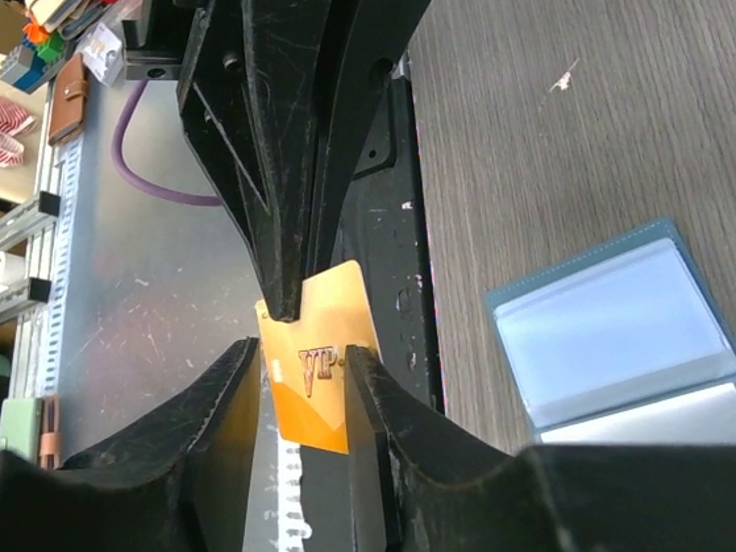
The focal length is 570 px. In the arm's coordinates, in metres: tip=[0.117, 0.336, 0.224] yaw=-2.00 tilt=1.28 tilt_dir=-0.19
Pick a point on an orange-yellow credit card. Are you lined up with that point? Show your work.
Orange-yellow credit card: at (316, 378)
Spot straight below the gripper: (537, 413)
Error right in the image ≈ -0.016 m
Error up in the image ≈ -0.002 m
Image right, in the arm's axes = (cos(yaw), sin(yaw)) = (cos(-2.00), sin(-2.00)) = (-0.416, -0.909)
Image up, in the arm's axes = (-sin(yaw), cos(yaw)) = (0.909, -0.416)
Move = error right × image right + error up × image up = -0.016 × (-0.416, -0.909) + (-0.002) × (0.909, -0.416) = (0.005, 0.015) m
Target = tip + move = (0.117, 0.336) + (0.005, 0.015) = (0.122, 0.351) m
Distance to move = √(0.005² + 0.015²) = 0.016 m
Lined up (within 0.02 m)? 0.016 < 0.02, so yes
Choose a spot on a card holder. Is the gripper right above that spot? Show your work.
Card holder: at (630, 339)
Spot straight below the gripper: (537, 413)
Error right in the image ≈ 0.049 m
Error up in the image ≈ 0.034 m
Image right, in the arm's axes = (cos(yaw), sin(yaw)) = (cos(-2.00), sin(-2.00)) = (-0.416, -0.909)
Image up, in the arm's axes = (-sin(yaw), cos(yaw)) = (0.909, -0.416)
Move = error right × image right + error up × image up = 0.049 × (-0.416, -0.909) + 0.034 × (0.909, -0.416) = (0.011, -0.059) m
Target = tip + move = (0.117, 0.336) + (0.011, -0.059) = (0.128, 0.277) m
Distance to move = √(0.011² + (-0.059)²) = 0.060 m
Lined up (within 0.02 m)? 0.060 ≥ 0.02, so no
